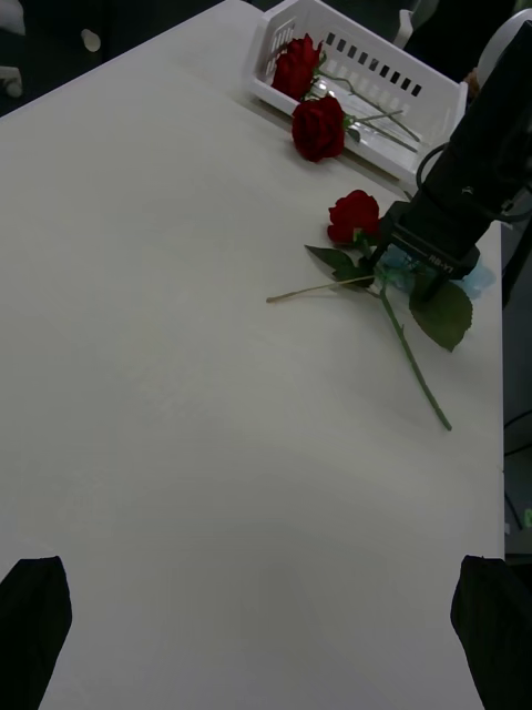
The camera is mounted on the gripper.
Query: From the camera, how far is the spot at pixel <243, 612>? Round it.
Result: About 0.33 m
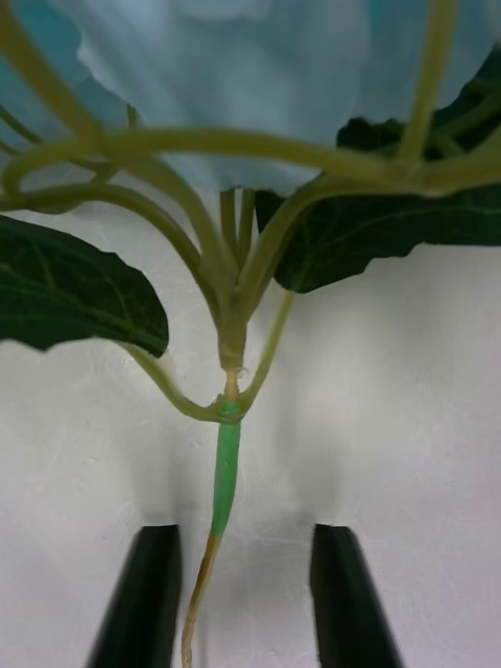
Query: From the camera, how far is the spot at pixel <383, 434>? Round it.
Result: About 0.11 m
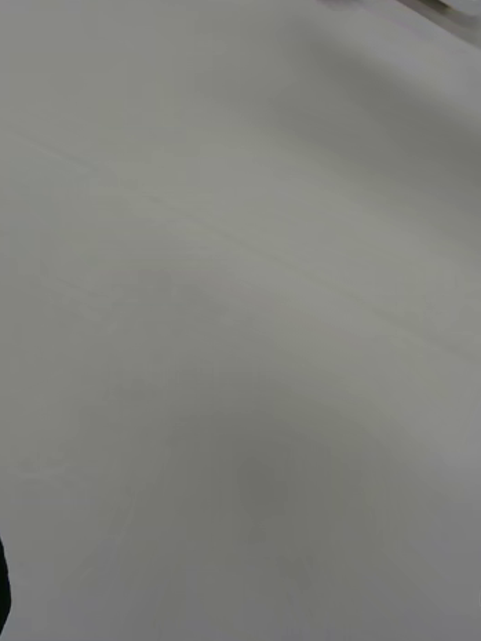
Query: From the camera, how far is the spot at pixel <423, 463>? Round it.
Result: About 0.41 m
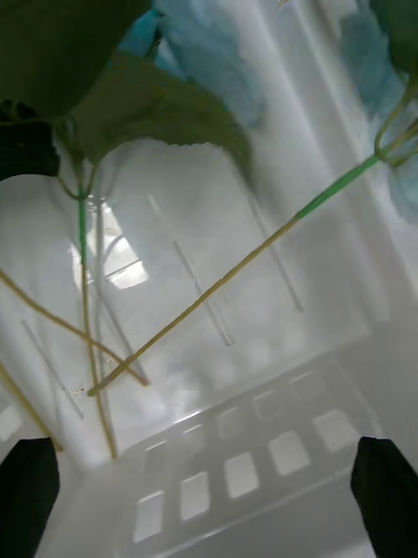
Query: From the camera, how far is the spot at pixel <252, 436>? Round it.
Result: About 0.19 m
